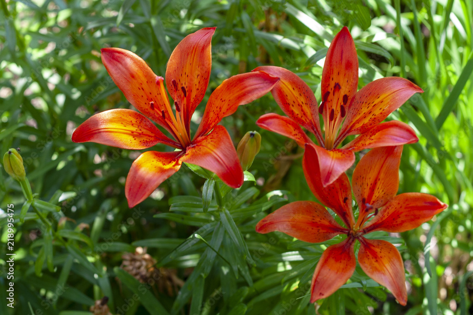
(1) Give an estimate of the distance between the green leaf at [235, 235] and the point at [209, 152].
Solution: 3.4 in
(2) In this picture, how far from the camera is the speckled petal at [121, 131]?
Solution: 13.9 in
(3) What is the distance between the camera and the green leaf at [235, 235]?
Solution: 15.5 in
(4) Please compute the straight-line distance between the lily petal at [338, 79] and the speckled petal at [121, 131].
Solution: 5.3 in
(5) What distance separates the orange lily flower at [176, 123] from the camera?
Solution: 14.8 in
(6) What's the distance from my viewpoint to the lily petal at [338, 79]?
Solution: 14.4 in
(7) Could you estimate how far the point at [209, 152] is from the camera?
Solution: 12.9 in
